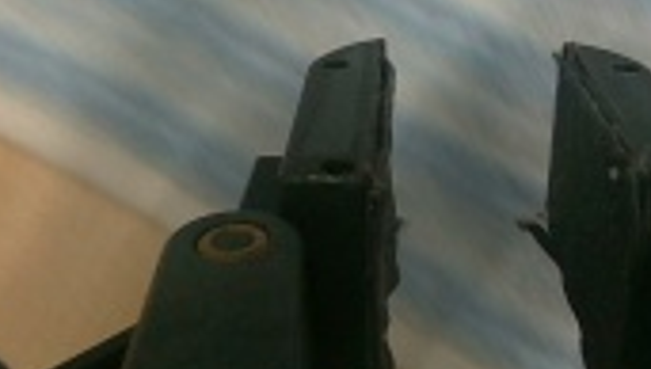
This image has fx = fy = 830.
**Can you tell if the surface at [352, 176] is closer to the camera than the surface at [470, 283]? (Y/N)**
Y

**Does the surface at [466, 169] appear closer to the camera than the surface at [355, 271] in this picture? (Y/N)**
N

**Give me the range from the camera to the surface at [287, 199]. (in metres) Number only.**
0.078

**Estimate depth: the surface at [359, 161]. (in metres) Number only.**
0.079

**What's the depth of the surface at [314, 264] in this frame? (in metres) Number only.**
0.079

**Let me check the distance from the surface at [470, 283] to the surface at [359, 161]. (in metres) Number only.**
0.067

